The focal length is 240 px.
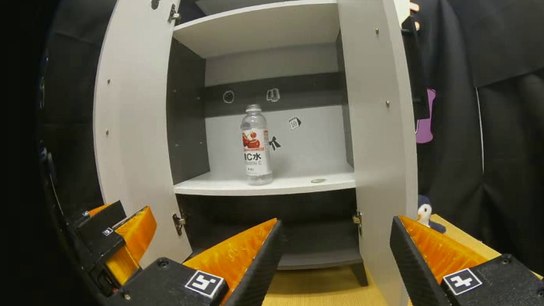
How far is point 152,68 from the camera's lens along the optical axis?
50.3 cm

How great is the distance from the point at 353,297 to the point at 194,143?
0.688 metres

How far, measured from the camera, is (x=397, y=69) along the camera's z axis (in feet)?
0.604

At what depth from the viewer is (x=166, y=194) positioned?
0.573 metres

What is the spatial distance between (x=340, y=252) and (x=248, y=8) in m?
0.722

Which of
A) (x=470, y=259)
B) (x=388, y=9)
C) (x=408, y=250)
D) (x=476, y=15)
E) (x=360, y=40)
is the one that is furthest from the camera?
(x=476, y=15)

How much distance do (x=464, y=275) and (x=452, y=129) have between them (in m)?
1.059

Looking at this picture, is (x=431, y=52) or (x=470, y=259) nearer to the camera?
(x=470, y=259)

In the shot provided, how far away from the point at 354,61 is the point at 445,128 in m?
0.781

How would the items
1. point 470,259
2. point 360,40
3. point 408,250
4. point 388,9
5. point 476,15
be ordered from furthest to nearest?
1. point 476,15
2. point 360,40
3. point 388,9
4. point 408,250
5. point 470,259

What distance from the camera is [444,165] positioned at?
0.847 metres

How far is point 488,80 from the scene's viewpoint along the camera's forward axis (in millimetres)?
644

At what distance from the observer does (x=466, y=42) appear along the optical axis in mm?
703

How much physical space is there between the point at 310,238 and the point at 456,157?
801 mm

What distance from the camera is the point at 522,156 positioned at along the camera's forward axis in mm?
522

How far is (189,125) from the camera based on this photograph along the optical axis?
730 millimetres

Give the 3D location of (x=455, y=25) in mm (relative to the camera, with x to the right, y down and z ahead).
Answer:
(852, -731, 703)

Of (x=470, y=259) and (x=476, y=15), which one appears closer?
(x=470, y=259)

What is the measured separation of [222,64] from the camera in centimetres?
80.6

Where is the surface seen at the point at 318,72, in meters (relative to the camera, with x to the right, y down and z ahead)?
(0.150, -0.313, 0.751)

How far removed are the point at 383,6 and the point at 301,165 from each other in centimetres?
67.1

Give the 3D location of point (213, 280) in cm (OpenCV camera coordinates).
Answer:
(-2.9, 5.9, 8.1)

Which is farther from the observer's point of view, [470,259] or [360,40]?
[360,40]
